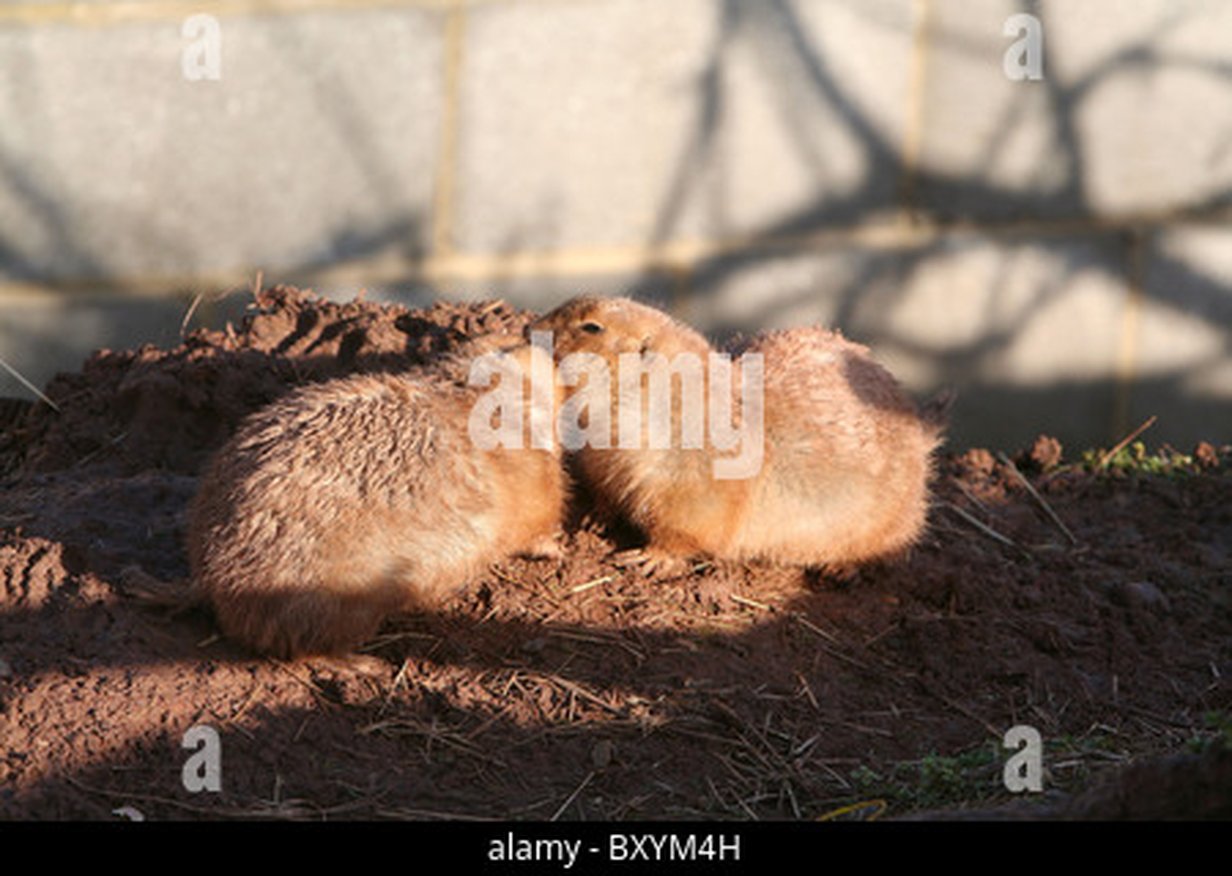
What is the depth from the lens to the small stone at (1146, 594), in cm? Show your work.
Edges: (1123, 590), (1167, 599)
True span parallel to the image plane ≈ 16.6 cm
Span in pixels = sqrt((1167 - 1123)^2 + (599 - 590)^2) = 45 px
Focal length ≈ 1280 px
Distance from the camera = focal length * true span / span in pixels = 1280 * 16.6 / 45 = 472.2 cm
